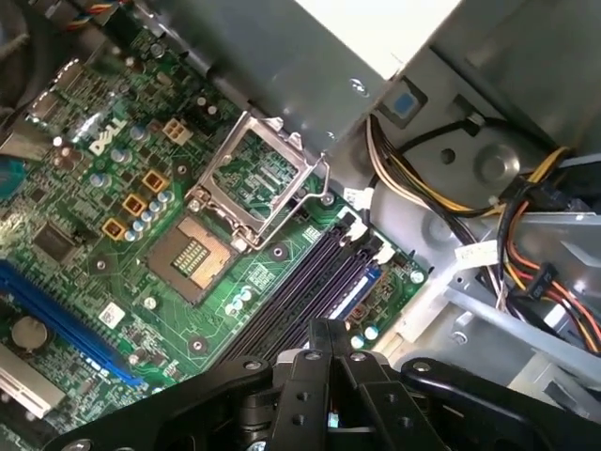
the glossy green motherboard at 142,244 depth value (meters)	0.221
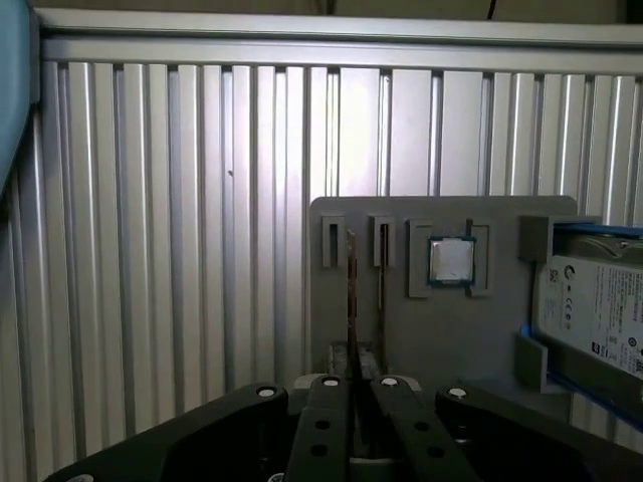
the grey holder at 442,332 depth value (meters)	0.305
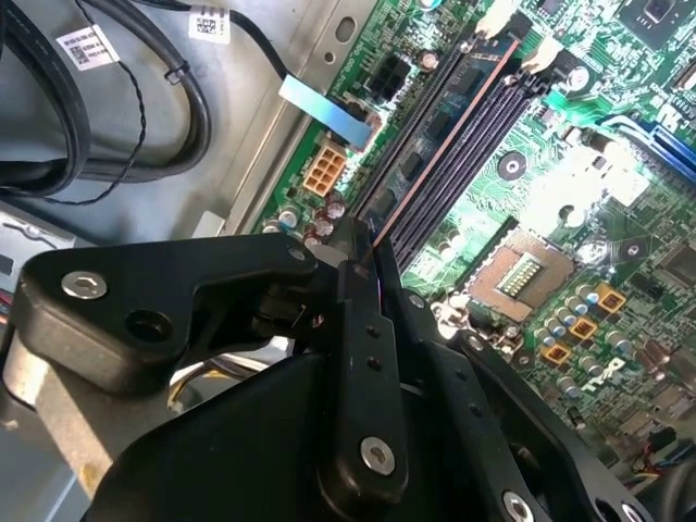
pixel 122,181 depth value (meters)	0.180
